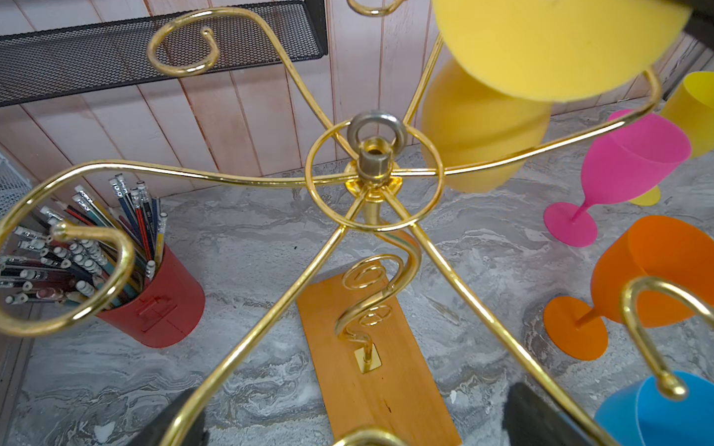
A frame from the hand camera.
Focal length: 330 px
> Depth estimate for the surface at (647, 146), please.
40.4 centimeters
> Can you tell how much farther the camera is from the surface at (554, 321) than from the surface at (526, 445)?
34.2 centimeters
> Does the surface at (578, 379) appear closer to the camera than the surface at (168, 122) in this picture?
yes
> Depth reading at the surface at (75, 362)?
40.4 centimeters
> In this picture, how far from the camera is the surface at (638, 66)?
11.1 centimeters
